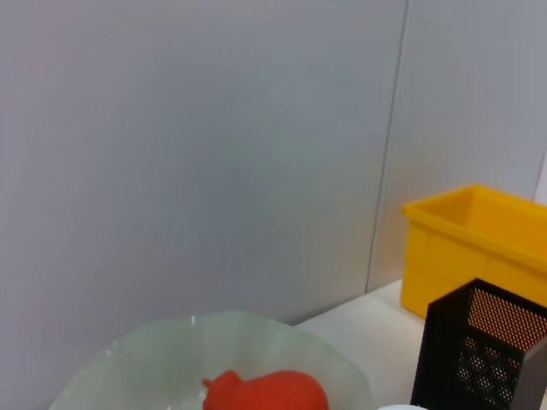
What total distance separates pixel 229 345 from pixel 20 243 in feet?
0.594

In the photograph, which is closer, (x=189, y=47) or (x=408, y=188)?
(x=189, y=47)

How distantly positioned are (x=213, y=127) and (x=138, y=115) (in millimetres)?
60

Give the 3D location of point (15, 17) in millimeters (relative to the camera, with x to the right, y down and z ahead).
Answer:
(-144, -109, 301)

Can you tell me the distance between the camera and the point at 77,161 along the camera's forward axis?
1.120 feet

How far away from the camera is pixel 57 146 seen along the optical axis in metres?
0.332

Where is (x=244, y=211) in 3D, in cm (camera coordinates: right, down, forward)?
(-1.9, 0.3, 44.0)

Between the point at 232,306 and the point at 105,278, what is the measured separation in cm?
12.8

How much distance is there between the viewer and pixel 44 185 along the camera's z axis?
1.097 ft

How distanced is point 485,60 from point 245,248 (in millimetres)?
381

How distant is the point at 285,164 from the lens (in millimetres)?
453

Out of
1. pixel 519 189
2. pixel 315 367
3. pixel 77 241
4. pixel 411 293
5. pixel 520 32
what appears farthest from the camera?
pixel 519 189

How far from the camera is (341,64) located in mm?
458

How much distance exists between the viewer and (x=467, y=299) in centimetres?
41.7

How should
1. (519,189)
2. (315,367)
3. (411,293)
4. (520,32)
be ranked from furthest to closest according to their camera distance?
(519,189)
(520,32)
(411,293)
(315,367)

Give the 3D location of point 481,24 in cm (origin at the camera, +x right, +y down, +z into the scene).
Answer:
(23.7, -20.4, 58.4)

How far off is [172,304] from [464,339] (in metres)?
0.222

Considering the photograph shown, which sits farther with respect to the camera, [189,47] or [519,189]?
[519,189]

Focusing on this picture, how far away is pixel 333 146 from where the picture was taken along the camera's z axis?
484 mm

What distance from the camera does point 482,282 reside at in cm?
41.6

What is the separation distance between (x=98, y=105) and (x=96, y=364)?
179 millimetres

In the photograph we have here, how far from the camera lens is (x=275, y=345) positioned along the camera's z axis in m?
0.425

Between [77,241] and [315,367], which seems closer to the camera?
[77,241]
